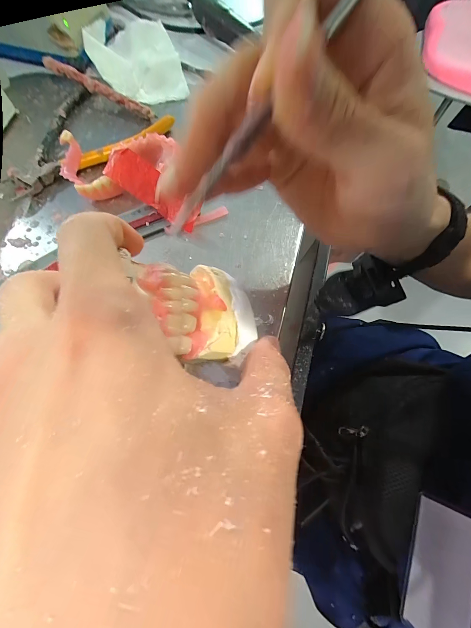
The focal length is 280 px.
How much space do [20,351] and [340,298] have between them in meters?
0.183

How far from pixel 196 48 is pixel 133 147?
0.634 ft

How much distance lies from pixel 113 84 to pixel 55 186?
13.3 cm

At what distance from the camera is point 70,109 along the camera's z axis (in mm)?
264

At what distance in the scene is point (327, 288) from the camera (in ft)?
0.675

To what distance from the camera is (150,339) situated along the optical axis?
0.070 metres

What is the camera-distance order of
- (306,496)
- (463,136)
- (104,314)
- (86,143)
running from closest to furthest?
(104,314)
(86,143)
(306,496)
(463,136)

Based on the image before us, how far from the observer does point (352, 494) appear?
0.309 meters

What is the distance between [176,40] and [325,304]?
1.153 feet

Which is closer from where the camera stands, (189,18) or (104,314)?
(104,314)

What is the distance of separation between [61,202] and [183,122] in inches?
6.04

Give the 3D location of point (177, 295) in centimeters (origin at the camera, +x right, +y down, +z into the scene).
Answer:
(-2.5, -0.8, 12.1)

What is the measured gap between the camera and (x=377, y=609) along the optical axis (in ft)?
0.982

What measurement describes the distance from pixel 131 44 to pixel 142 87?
71 millimetres

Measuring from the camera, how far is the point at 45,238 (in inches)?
8.27

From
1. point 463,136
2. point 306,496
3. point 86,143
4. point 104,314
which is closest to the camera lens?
point 104,314

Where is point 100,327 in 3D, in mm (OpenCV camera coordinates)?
(-31, 3, 65)

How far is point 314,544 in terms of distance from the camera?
13.86 inches

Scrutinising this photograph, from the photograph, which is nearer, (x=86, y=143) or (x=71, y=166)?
(x=71, y=166)

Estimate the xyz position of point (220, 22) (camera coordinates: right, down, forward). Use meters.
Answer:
(-0.016, -0.310, 0.298)

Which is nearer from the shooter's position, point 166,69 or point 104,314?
point 104,314

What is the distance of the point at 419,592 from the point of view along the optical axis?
23.3 cm

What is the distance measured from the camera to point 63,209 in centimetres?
21.9
